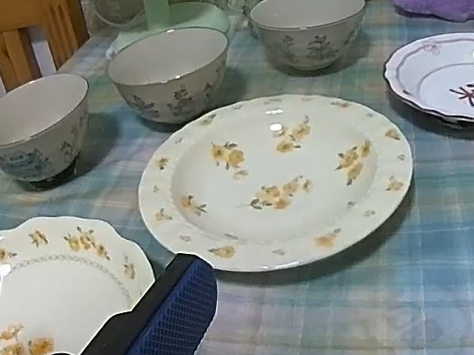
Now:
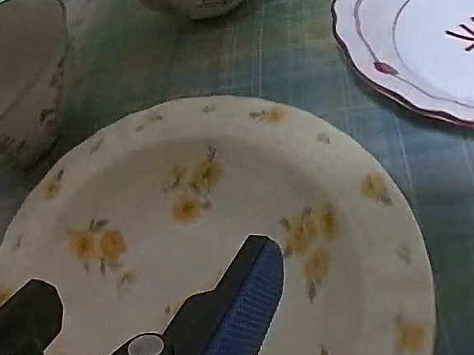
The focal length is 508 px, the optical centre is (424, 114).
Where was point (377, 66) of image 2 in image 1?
[404, 92]
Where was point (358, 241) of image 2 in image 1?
[378, 152]
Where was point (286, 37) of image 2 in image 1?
[354, 85]
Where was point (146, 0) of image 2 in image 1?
[273, 49]
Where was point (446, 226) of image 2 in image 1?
[429, 171]
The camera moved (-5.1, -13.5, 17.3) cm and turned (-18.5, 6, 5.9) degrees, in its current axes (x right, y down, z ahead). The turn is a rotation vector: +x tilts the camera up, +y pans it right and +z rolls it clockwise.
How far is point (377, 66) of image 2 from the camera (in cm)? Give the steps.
In image 1: (404, 92)
Lens distortion: small
Without the rotation = (404, 92) rotated by (18.5, -6, -5.9) degrees = (335, -76)
Parallax in y = -76 - 66 = -142 px
Pixels from centre = -76 - 114 = -190 px
Depth = (focal length * move down - pixels from centre * move ahead) / parallax = (508 * (-13.5) - (-190) * 17.3) / (-142) = (-6858 - (-3287)) / (-142) = -3571 / (-142) = 25.1 cm
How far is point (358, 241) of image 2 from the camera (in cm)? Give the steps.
In image 1: (378, 152)
Lens distortion: small
Without the rotation = (378, 152) rotated by (18.5, -6, -5.9) degrees = (317, -8)
Parallax in y = -8 - 241 = -249 px
Pixels from centre = -8 - 114 = -122 px
Depth = (focal length * move down - pixels from centre * move ahead) / parallax = (508 * (-13.5) - (-122) * 17.3) / (-249) = (-6858 - (-2110.6)) / (-249) = -4747.4 / (-249) = 19.1 cm
